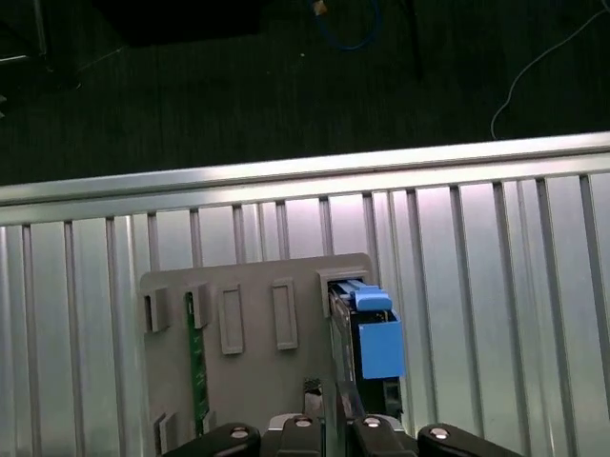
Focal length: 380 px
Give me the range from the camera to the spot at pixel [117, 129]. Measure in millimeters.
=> 1156mm
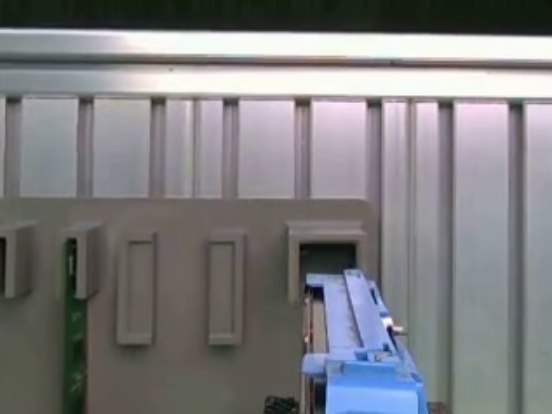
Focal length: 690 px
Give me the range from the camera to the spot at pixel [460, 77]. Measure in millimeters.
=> 373mm
